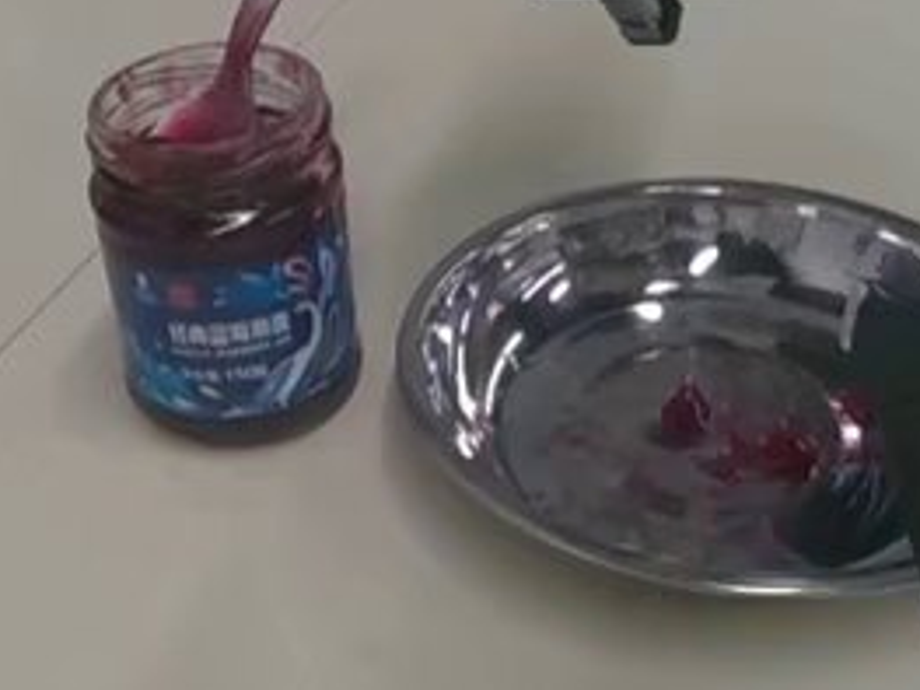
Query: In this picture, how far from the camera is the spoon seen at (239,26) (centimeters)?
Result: 30.4 centimeters
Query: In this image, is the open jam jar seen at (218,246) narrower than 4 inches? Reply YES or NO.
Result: YES
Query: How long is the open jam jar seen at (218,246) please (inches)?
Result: 3.4 inches
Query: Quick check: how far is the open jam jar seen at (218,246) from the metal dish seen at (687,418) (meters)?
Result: 0.108 meters
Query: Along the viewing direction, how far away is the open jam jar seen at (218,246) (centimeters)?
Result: 28.5 centimeters
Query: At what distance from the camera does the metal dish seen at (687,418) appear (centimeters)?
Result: 29.8 centimeters
